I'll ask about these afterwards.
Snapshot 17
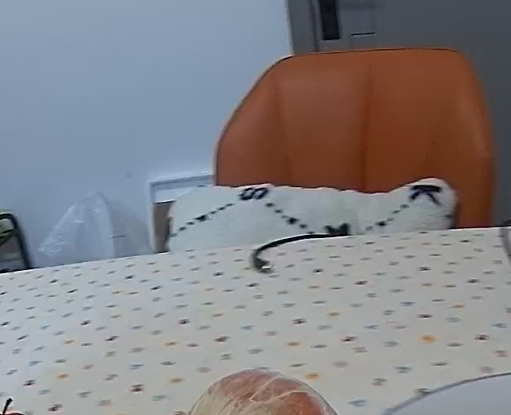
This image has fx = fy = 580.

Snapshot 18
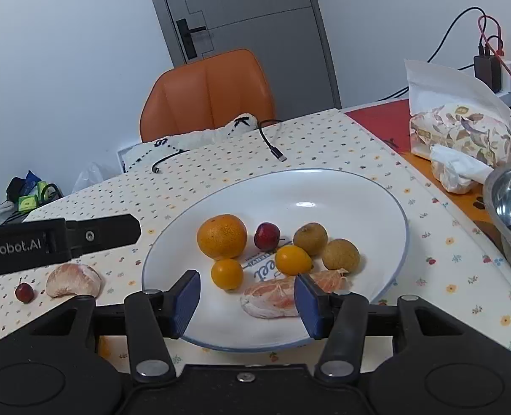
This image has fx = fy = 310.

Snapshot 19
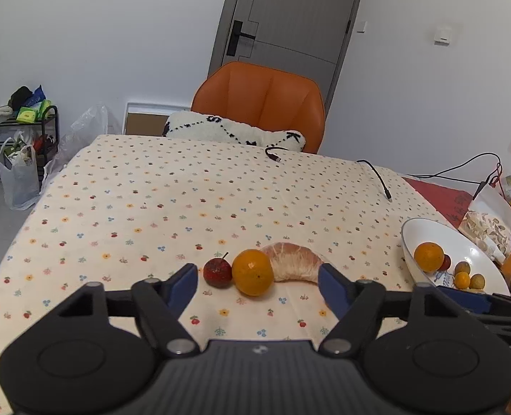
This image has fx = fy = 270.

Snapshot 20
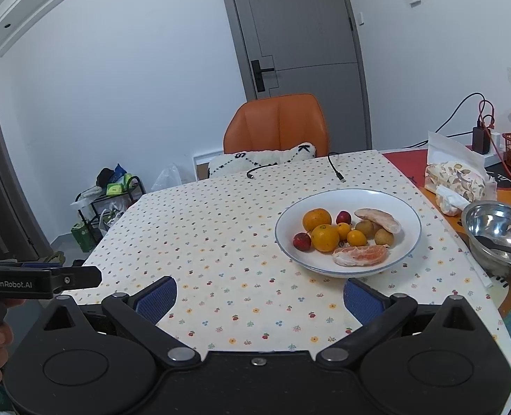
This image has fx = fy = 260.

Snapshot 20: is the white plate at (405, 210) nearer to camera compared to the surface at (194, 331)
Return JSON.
{"answer": false}
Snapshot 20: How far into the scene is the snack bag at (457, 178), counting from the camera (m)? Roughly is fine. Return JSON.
{"answer_m": 0.4}
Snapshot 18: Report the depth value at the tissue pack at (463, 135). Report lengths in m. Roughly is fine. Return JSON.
{"answer_m": 0.3}
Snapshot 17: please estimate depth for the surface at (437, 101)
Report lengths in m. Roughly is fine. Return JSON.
{"answer_m": 0.9}
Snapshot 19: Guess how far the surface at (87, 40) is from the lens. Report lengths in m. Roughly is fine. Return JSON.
{"answer_m": 1.2}
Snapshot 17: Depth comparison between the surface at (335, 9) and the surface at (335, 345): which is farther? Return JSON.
{"answer": "surface at (335, 9)"}
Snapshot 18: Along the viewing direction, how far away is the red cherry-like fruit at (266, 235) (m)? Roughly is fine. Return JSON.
{"answer_m": 0.3}
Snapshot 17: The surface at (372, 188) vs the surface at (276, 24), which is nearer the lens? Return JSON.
{"answer": "surface at (372, 188)"}
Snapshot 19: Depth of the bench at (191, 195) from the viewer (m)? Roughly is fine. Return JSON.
{"answer_m": 0.3}
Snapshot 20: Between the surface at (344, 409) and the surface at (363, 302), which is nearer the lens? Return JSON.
{"answer": "surface at (344, 409)"}
